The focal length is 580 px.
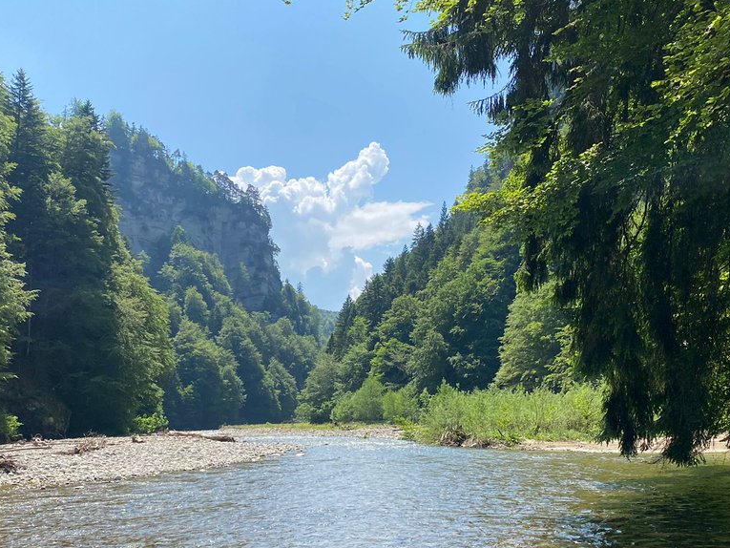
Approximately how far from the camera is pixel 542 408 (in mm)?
33144

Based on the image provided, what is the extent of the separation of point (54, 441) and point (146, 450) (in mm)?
8536

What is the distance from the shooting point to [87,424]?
147 feet

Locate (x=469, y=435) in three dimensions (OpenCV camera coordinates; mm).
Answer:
(6439, 9983, 34686)

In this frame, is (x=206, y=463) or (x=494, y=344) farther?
(x=494, y=344)

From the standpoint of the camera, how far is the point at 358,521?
1054 centimetres

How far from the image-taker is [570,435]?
30571mm

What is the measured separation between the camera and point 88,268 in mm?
49653

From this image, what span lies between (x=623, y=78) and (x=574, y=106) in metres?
1.22

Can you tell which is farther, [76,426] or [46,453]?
[76,426]

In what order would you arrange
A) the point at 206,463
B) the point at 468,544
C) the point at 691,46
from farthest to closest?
1. the point at 206,463
2. the point at 468,544
3. the point at 691,46

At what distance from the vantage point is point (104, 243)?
52.8 meters

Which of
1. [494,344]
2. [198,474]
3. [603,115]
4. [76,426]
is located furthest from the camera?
[494,344]

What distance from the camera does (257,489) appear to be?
15.3 meters

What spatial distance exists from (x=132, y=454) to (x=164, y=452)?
2861mm

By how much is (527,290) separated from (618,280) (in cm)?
185

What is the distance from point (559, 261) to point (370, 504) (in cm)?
667

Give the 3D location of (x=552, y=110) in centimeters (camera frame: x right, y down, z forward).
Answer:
(357, -306, 1123)

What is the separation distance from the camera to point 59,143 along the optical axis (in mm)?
58793

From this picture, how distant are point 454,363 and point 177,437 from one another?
139 ft

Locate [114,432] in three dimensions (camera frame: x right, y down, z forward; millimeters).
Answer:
(-20421, 13085, 46442)

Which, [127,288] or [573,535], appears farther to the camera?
[127,288]

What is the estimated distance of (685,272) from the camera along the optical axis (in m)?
9.31
